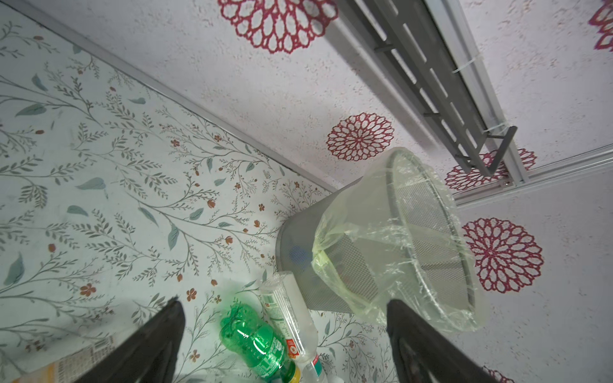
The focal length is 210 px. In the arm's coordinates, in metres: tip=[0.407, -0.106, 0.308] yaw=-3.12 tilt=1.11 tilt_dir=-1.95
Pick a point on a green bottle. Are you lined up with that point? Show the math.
Green bottle: at (247, 335)
Where the gripper would land, going straight down: (149, 316)
Gap right in the picture ≈ 0.127 m
Gap up in the picture ≈ -0.024 m
Picture right, in the arm's axes = (cos(yaw), sin(yaw)) = (cos(-3.12), sin(-3.12)) = (-1.000, -0.022)
Picture up, in the arm's axes = (-sin(yaw), cos(yaw)) = (0.022, -1.000)
Move = gap right × picture right + gap up × picture up = 0.127 × (-1.000, -0.022) + (-0.024) × (0.022, -1.000) = (-0.128, 0.021) m
Goal = tip + move = (0.407, -0.106) + (-0.128, 0.021) = (0.279, -0.085) m
Distance to move = √((-0.128)² + 0.021²) = 0.130 m
Lined up (within 0.02 m)? 0.130 ≥ 0.02, so no
